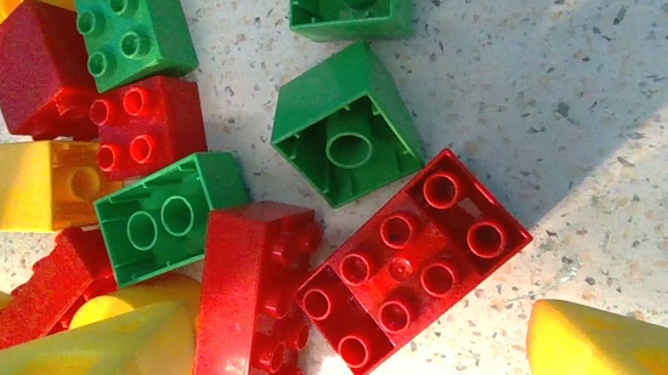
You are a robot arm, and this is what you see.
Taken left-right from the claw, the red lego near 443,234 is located 2 cm to the right.
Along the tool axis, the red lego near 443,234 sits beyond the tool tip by 3 cm.
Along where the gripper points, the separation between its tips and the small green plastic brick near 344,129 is 5 cm.
